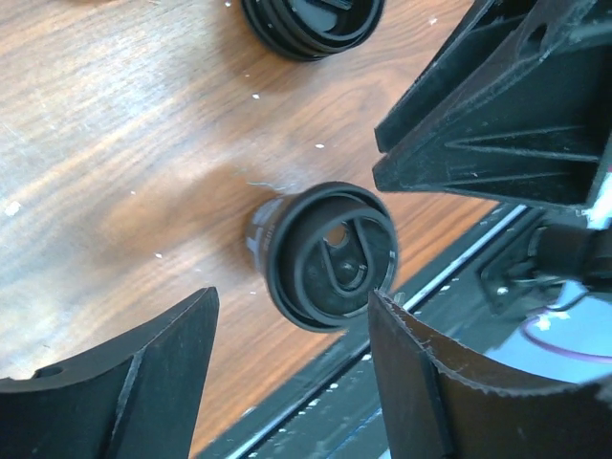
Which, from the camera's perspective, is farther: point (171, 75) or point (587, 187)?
point (171, 75)

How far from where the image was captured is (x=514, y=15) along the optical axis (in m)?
0.131

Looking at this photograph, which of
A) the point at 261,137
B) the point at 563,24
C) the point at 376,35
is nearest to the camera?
the point at 563,24

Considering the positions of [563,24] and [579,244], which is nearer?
[563,24]

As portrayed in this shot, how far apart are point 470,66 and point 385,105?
192 millimetres

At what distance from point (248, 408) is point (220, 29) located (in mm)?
300

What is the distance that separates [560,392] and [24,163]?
0.909ft

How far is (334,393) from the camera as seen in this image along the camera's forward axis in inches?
13.97

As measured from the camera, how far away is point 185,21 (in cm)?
24.9

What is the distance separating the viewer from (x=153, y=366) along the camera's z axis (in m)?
0.086

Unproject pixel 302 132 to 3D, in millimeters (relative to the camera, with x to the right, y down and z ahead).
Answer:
(-8, -81, 300)

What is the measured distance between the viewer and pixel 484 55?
0.142m

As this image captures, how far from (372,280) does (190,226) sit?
0.138 meters

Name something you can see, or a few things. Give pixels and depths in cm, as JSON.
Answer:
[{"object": "loose black lid", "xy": [311, 24], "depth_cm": 22.4}]

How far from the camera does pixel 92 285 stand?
0.249m

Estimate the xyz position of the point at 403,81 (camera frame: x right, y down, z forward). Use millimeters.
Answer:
(82, -137, 336)

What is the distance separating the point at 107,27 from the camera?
0.230 m

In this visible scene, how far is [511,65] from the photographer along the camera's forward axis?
0.360 feet
